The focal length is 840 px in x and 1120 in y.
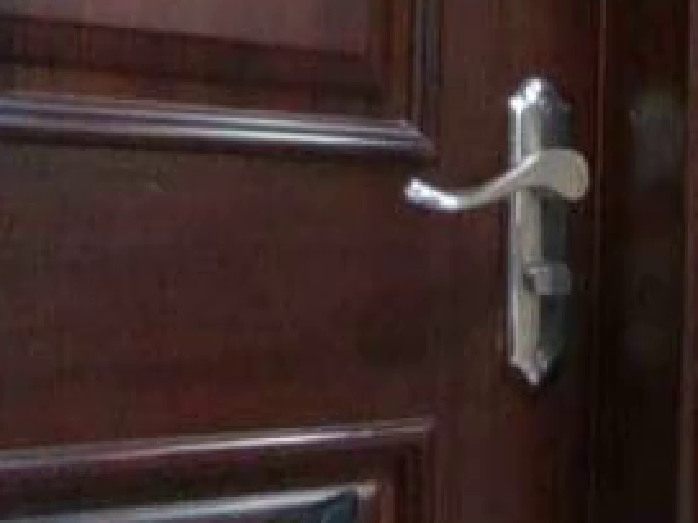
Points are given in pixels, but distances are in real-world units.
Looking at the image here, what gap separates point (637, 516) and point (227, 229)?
279 millimetres

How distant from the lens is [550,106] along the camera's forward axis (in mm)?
523

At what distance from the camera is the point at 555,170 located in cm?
48.2

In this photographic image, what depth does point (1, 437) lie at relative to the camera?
1.524 feet

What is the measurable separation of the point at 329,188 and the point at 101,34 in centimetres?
13.4

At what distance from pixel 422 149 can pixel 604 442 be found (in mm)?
187

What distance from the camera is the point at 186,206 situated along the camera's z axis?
48.1 cm

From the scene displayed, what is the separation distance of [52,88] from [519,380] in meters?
0.295

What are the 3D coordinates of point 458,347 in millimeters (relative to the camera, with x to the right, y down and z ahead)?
(70, 40, 521)

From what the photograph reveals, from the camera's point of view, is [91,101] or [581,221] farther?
[581,221]

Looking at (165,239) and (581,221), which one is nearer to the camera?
(165,239)

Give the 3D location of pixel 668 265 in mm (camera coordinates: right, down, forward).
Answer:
(191, 2, 472)

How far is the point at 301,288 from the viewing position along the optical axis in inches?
19.57

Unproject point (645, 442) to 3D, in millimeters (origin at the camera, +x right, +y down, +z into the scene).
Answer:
(183, 84, 491)

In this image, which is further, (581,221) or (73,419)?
(581,221)

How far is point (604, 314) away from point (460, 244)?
103mm

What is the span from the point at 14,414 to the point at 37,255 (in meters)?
0.062

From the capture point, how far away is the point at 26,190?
1.519ft

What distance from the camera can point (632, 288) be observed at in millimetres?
504

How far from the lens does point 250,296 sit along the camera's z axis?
49.1 centimetres

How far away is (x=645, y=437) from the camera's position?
49.1 centimetres
